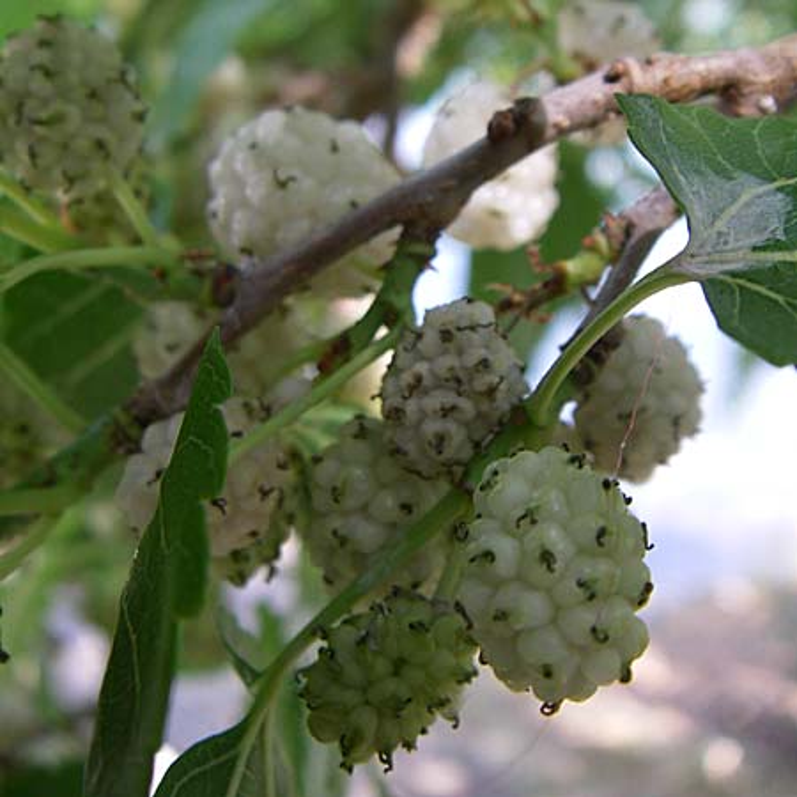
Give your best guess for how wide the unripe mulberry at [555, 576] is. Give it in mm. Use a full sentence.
A gripper closing on the unripe mulberry at [555, 576] needs an opening of about 14 mm.

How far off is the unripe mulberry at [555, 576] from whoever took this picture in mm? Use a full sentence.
Looking through the camera, the unripe mulberry at [555, 576] is about 151 mm away.

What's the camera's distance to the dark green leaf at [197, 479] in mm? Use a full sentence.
Measured from the camera, the dark green leaf at [197, 479] is 149 mm away.

